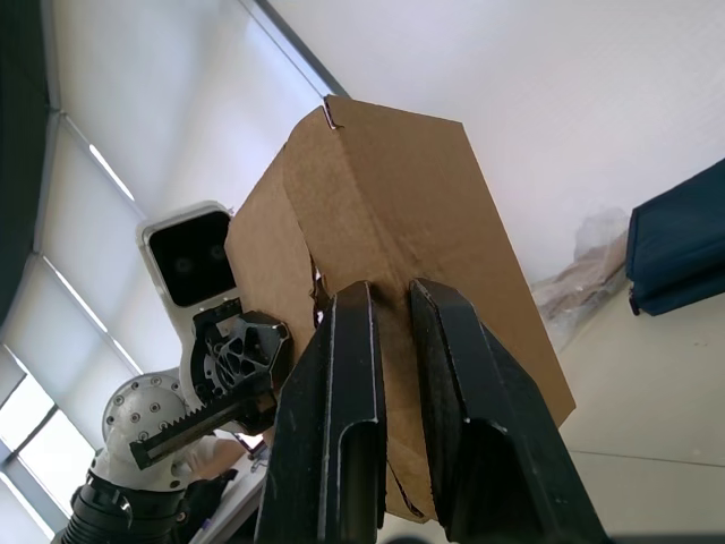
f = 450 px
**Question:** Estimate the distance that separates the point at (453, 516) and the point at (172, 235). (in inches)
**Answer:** 7.5

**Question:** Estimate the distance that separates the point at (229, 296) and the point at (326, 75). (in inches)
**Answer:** 32.5

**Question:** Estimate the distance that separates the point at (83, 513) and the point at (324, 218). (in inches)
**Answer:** 10.9

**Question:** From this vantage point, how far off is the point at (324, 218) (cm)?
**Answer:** 11.1

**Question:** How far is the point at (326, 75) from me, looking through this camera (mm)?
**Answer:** 936

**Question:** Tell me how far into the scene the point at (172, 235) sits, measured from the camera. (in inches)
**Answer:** 8.5

